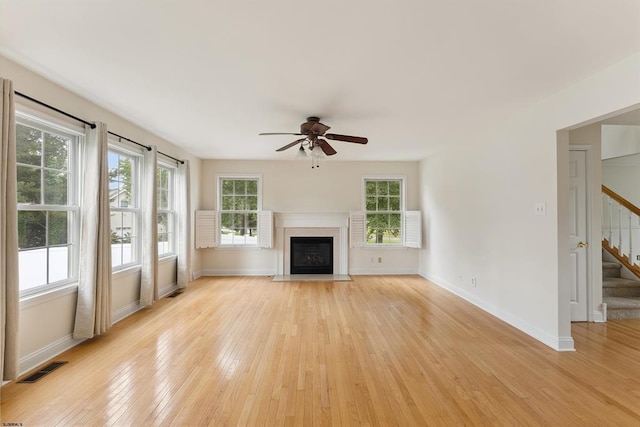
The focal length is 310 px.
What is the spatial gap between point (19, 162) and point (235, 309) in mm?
2762

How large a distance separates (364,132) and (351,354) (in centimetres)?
293

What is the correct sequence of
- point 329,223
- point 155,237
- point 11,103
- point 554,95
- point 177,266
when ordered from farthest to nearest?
point 329,223 → point 177,266 → point 155,237 → point 554,95 → point 11,103

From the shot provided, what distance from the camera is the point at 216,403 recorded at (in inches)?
82.6

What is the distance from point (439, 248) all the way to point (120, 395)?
5.15 m

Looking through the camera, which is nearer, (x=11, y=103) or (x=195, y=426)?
(x=195, y=426)

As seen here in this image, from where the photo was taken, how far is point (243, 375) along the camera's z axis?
247cm

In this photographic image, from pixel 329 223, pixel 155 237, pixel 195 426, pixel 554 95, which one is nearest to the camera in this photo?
pixel 195 426

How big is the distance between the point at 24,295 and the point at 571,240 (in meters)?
5.59

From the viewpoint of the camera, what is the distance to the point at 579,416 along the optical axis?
196 cm

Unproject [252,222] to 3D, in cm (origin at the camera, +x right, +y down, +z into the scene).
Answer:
(-146, 19, 664)

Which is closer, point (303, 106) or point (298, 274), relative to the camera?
point (303, 106)

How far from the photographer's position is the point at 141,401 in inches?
83.6

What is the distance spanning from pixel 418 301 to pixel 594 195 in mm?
2537

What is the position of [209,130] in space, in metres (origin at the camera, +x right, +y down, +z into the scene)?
(-1.56, -1.17, 4.34)

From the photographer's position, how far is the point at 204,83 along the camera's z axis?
2795 millimetres

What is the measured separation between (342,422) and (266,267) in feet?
16.0

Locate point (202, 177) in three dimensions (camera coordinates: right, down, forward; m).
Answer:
(-2.50, -0.77, 6.56)

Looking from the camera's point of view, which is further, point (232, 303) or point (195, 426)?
point (232, 303)

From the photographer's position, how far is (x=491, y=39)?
6.77 ft

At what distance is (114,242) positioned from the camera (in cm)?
384

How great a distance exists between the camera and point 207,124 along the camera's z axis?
4055 millimetres

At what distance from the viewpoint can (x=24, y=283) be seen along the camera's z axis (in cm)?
261
